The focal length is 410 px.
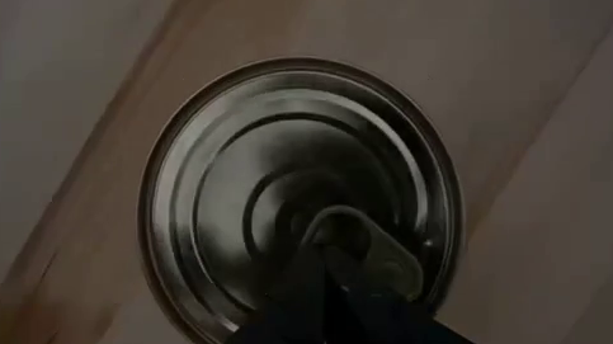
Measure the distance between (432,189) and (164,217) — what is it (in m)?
0.085

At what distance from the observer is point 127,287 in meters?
0.152

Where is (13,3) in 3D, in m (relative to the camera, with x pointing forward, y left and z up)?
(0.152, 0.111, 0.064)

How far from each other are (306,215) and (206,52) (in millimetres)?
69

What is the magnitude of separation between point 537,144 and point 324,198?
0.245 feet

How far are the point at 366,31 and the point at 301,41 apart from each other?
0.022 meters

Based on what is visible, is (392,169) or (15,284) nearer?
(392,169)

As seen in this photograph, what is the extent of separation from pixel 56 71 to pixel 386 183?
0.419 ft

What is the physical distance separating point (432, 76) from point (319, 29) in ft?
0.137

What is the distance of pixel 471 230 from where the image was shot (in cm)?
14.3

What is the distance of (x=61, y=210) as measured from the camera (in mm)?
153

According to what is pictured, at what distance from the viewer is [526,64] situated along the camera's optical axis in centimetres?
14.1

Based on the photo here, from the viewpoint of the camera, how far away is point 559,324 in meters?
0.142

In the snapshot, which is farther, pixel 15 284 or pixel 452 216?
pixel 15 284

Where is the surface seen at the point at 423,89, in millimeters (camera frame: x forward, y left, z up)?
(143, -40, 28)

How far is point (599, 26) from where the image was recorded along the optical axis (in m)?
0.139

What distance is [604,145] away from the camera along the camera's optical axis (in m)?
0.140

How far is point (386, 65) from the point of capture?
0.144 metres

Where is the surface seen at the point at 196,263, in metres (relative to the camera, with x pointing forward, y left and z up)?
(0.127, 0.035, -0.029)

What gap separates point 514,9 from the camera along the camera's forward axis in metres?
0.140
